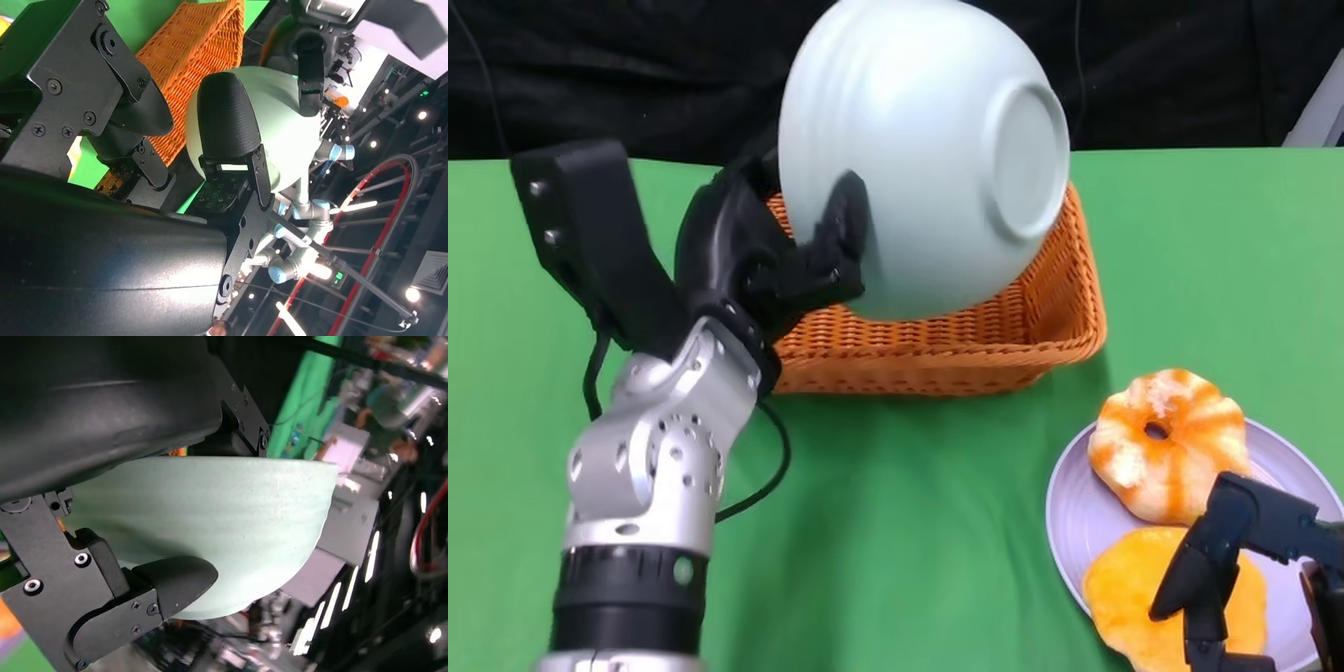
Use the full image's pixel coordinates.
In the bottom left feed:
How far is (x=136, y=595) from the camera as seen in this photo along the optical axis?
73mm

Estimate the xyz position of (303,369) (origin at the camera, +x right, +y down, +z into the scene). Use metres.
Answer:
(0.219, -0.396, 0.802)

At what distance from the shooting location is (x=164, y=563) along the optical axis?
0.085m

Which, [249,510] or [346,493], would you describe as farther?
[346,493]

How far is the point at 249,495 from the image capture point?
9.1cm

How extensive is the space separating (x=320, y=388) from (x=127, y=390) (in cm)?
115.7

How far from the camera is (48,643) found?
62 millimetres

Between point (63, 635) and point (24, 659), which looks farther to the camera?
point (24, 659)

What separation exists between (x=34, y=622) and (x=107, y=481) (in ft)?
0.143

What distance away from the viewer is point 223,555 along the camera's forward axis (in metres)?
0.102

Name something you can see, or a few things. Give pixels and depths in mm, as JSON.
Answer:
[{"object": "bowl", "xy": [210, 526], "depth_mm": 94}]

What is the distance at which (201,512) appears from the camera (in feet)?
0.298

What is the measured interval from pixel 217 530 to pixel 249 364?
838mm

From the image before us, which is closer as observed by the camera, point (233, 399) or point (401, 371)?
point (233, 399)

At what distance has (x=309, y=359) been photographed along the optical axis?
802 mm

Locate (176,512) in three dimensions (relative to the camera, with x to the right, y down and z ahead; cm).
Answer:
(-1.7, 0.2, 9.0)

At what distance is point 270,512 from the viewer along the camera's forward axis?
97mm
